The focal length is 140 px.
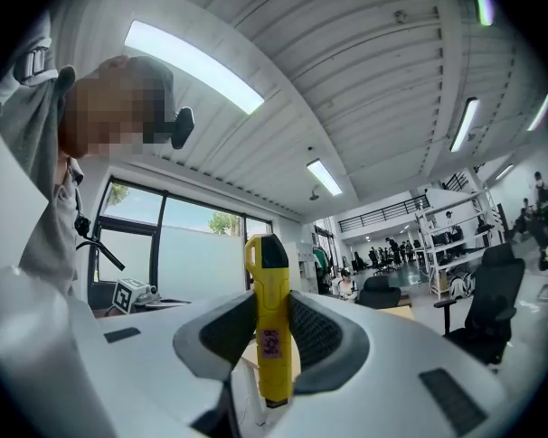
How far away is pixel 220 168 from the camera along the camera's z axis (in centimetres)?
212.7

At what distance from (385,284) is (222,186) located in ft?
9.167

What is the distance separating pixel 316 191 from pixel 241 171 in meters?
1.825

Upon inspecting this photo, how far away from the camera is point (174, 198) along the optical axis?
206.7 cm

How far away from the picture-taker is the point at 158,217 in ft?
5.810

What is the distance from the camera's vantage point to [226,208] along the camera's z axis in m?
2.829

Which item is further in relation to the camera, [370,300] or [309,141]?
[309,141]

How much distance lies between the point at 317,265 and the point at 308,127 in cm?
373.5

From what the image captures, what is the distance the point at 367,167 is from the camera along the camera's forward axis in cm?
226.9

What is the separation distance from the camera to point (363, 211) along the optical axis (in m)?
4.952

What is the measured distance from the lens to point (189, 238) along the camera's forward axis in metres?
2.105

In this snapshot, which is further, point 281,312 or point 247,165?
point 247,165

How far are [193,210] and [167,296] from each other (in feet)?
4.926

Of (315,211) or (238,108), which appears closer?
(238,108)

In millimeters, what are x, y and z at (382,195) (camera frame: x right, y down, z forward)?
(2939, -663, 3143)

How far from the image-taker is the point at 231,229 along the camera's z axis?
9.294 ft

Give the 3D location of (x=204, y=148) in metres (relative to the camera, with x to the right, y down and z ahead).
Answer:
(-0.974, -1.004, 1.705)

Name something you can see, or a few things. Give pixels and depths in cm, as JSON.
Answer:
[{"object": "yellow utility knife", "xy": [267, 335], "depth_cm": 8.8}]
